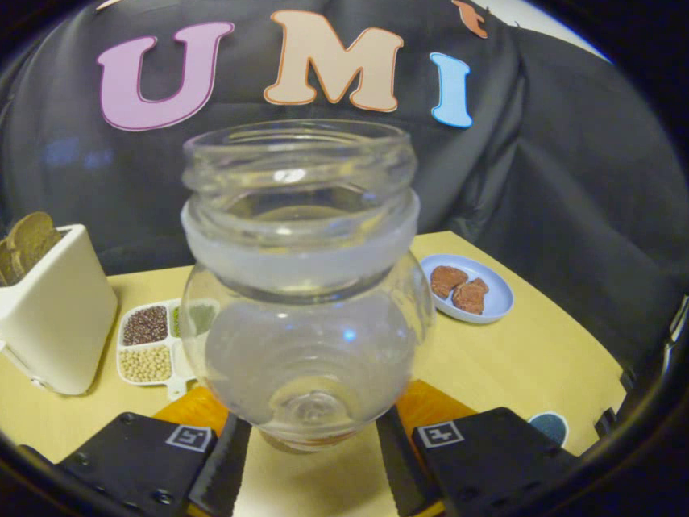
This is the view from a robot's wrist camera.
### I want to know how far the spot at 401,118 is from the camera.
0.595 metres

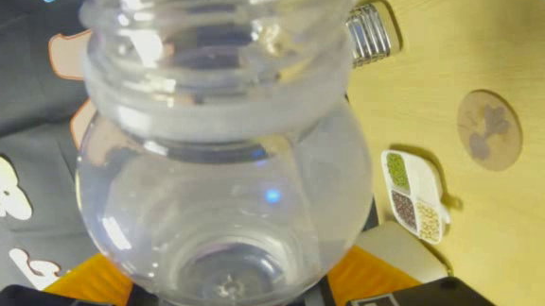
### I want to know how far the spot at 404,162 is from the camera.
0.394 metres

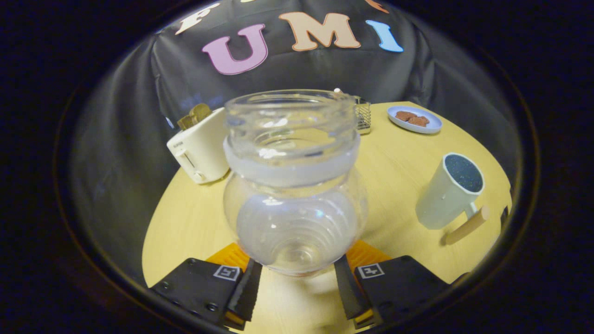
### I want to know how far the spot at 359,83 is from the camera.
0.575 metres

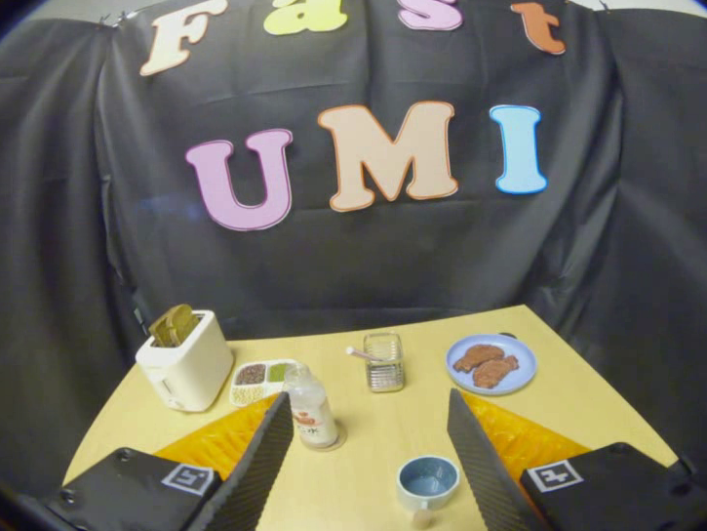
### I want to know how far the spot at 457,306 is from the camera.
0.949 metres

